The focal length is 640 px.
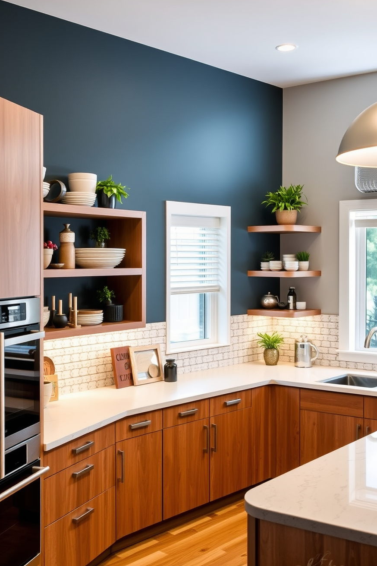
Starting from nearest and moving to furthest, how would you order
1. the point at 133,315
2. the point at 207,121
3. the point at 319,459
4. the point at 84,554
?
1. the point at 319,459
2. the point at 84,554
3. the point at 133,315
4. the point at 207,121

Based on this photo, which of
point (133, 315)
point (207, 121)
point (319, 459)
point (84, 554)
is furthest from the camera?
point (207, 121)

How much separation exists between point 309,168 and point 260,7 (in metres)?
1.89

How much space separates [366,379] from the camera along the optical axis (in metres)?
4.78

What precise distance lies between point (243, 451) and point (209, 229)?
168 centimetres

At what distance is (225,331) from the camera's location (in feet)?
16.5

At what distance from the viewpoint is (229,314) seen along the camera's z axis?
16.6 ft

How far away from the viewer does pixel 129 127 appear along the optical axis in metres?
4.24

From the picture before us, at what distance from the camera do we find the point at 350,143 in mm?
1883

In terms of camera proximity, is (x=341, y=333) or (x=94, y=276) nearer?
(x=94, y=276)

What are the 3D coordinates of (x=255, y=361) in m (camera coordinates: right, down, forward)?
(0.56, 0.65, 5.32)

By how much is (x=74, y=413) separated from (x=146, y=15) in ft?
7.63

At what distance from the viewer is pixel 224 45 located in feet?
14.2

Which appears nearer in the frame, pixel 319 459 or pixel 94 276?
pixel 319 459

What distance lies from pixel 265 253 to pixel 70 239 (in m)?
2.09

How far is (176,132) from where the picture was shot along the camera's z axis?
15.0 ft

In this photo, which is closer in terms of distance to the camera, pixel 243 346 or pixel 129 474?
pixel 129 474

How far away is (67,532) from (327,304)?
293 centimetres

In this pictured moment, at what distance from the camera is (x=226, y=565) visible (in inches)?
139

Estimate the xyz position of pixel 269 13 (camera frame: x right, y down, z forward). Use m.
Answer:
(0.47, -1.56, 3.74)

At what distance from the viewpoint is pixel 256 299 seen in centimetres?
536

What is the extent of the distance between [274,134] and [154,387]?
8.24 feet

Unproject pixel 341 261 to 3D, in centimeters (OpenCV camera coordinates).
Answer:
(122, -17, 511)
